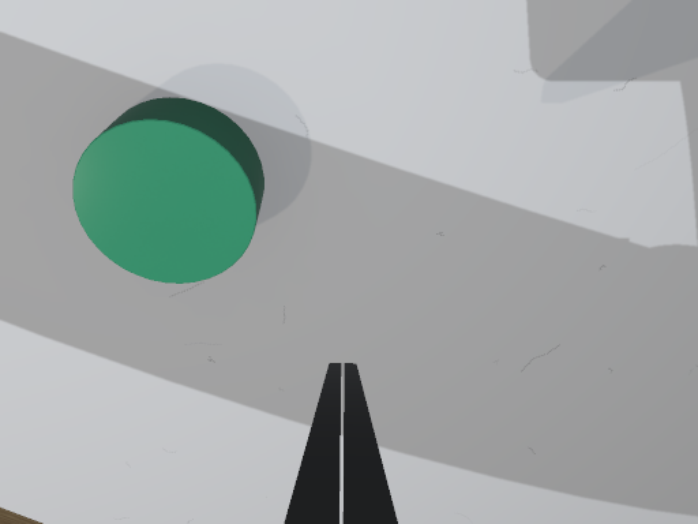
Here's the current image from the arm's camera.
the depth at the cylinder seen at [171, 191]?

Estimated at 15.6 cm.

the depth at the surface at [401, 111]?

Estimated at 16.8 cm.

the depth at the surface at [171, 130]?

Estimated at 14.7 cm.

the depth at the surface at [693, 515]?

Estimated at 27.2 cm.

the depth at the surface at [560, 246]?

Estimated at 19.4 cm.

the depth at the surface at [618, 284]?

Estimated at 20.2 cm.

